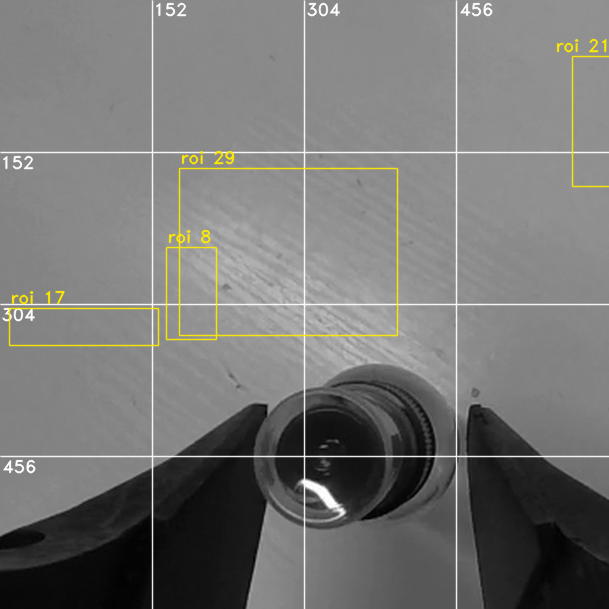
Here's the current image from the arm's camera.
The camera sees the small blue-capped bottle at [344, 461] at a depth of 3.1 inches.
